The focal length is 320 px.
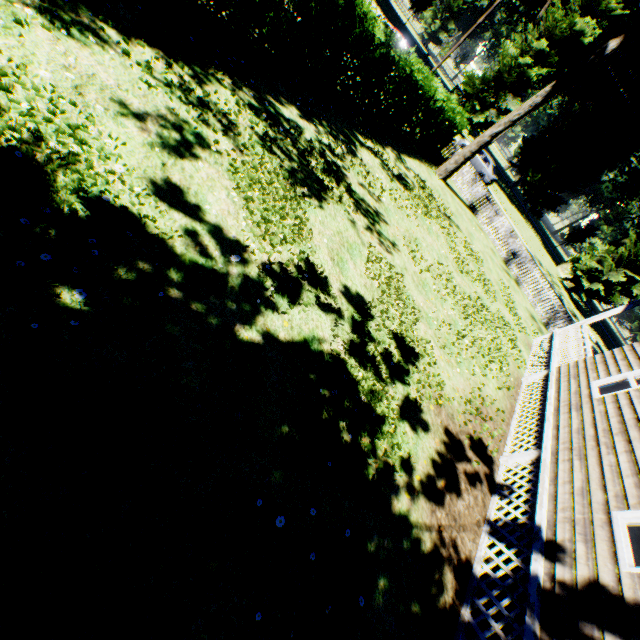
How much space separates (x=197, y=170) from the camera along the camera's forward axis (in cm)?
498

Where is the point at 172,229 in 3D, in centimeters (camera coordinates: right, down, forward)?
(-189, -116, 410)

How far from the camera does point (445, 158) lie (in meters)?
19.7

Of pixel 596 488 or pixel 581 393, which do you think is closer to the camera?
pixel 596 488

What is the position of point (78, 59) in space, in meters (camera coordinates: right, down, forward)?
(-3.31, -3.57, 4.39)

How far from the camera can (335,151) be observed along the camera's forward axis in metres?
9.05

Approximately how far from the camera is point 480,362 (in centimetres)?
936

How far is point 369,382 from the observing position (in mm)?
5383

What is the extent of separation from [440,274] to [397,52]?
7623 millimetres

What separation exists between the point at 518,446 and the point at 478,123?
39544mm

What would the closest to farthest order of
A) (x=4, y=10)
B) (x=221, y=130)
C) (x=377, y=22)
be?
(x=4, y=10) < (x=221, y=130) < (x=377, y=22)

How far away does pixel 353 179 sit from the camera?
913cm

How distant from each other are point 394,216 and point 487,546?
8486 mm

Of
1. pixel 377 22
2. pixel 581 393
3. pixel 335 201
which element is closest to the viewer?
pixel 335 201

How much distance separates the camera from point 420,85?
42.7ft

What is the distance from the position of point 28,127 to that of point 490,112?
42.1 m

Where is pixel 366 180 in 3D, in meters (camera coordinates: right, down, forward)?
(1.42, -4.27, 9.80)

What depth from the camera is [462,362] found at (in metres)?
8.48

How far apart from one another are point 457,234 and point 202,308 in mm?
13658

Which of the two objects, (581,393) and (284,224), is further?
(581,393)

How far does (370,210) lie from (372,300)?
347 centimetres

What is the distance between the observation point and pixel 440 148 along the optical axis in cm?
1905

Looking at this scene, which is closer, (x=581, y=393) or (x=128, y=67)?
(x=128, y=67)
